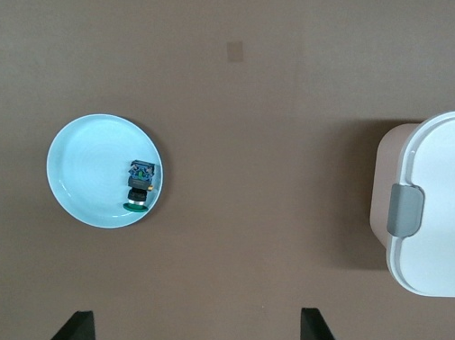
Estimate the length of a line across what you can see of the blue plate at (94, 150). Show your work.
Physical size: about 18.2 cm
Edge pixels: (65, 209), (143, 132)
Size in pixels = sqrt((143 - 65)^2 + (209 - 132)^2) = 110 px
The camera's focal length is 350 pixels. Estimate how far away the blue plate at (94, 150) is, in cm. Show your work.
Depth = focal length * physical size / size in pixels = 350 * 18.2 / 110 = 57.9 cm
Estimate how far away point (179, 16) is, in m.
0.511
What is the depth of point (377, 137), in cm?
54.8
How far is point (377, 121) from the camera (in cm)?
54.3
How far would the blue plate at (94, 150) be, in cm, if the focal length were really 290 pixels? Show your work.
Depth = focal length * physical size / size in pixels = 290 * 18.2 / 110 = 48.0 cm
